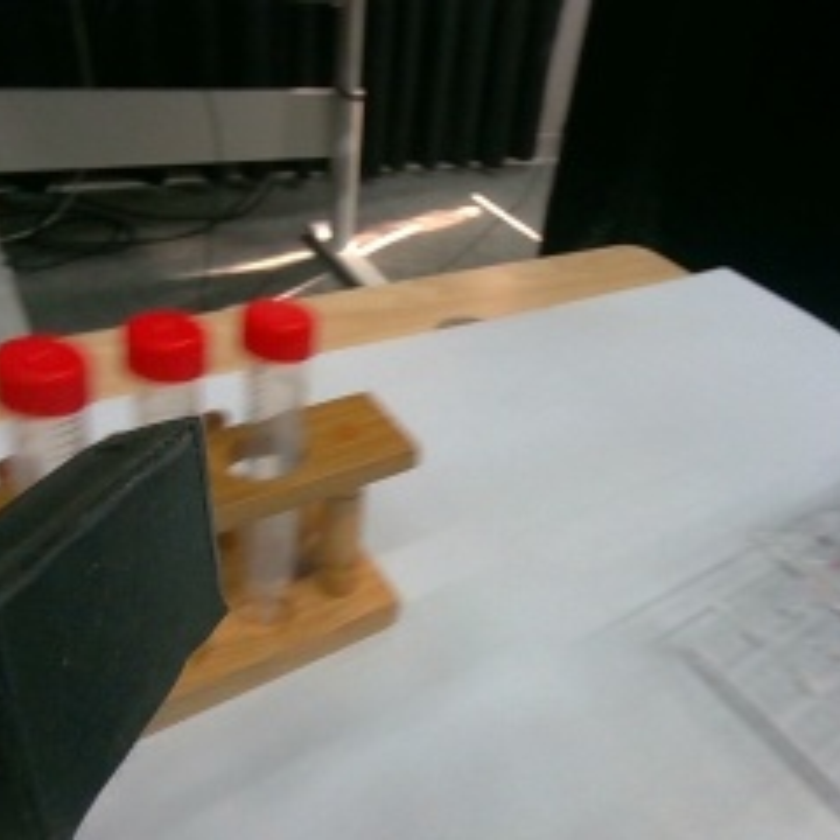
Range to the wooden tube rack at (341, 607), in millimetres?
274
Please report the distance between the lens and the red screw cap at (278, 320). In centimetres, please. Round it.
20
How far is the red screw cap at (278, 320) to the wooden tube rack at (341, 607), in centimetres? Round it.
12
